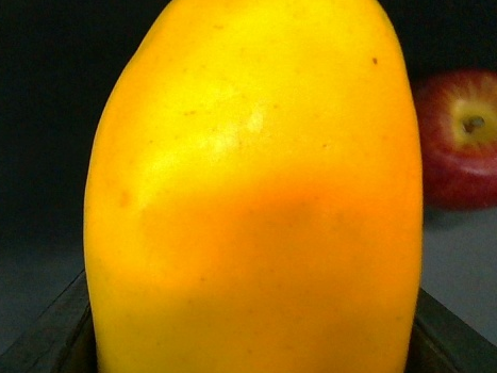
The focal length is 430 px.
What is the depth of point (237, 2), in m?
0.066
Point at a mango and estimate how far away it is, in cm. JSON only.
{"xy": [255, 175], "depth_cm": 5.9}
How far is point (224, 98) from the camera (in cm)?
6.1
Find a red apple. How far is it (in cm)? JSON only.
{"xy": [473, 138], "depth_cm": 18.9}
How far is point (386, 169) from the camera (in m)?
0.063
